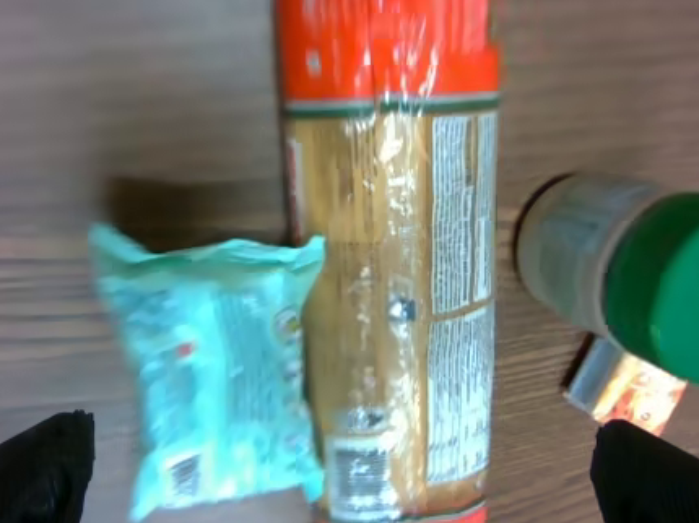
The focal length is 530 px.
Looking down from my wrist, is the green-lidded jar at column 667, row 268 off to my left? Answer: no
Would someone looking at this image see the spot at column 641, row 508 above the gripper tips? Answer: no
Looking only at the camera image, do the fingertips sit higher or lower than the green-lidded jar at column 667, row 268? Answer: lower
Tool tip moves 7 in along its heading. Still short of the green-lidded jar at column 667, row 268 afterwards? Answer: no
